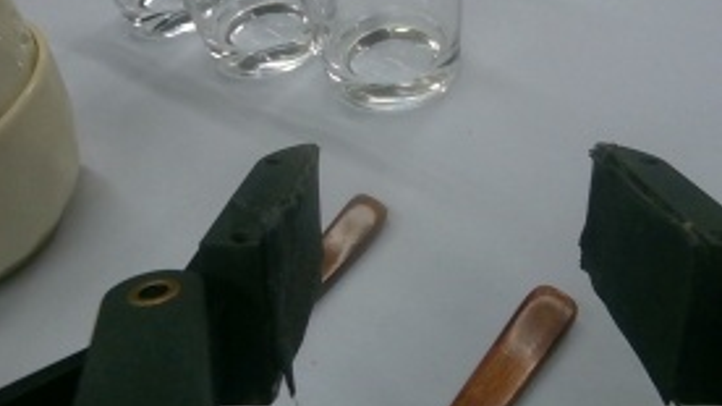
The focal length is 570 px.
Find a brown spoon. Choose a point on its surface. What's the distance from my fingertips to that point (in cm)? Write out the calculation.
Where the fingertips would meet: pixel (448, 181), depth: about 11.2 cm
Brown spoon: pixel (542, 318), depth: about 17.4 cm
Forward = object depth - fingertip depth = 17.4 - 11.2 = 6.2 cm
Right of the fingertips: about 3.4 cm
Down from the fingertips: about 4.6 cm
Total distance = sqrt(forward^2 + right^2 + down^2) = sqrt(6.2^2 + 3.4^2 + 4.6^2) = 8.4 cm
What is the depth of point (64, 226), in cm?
22.7
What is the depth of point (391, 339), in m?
0.179
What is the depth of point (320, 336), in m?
0.183
